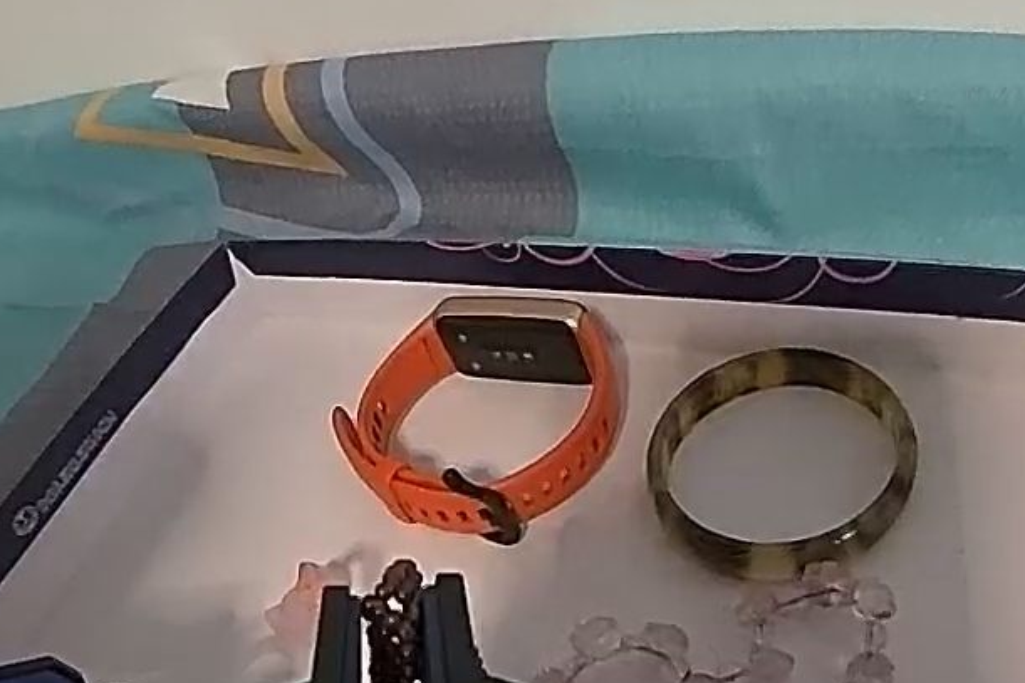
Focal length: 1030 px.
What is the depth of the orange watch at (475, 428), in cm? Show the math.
True size ≈ 6.7 cm
Edges: (389, 510), (593, 317)
Apparent size = √((593 - 389)² + (510 - 317)²) = 281 px
Depth = focal length × true size / apparent size = 1030 × 6.7 / 281 = 24.6 cm
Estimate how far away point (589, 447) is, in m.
0.23
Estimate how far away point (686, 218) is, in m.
0.31
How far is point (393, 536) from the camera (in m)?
0.25
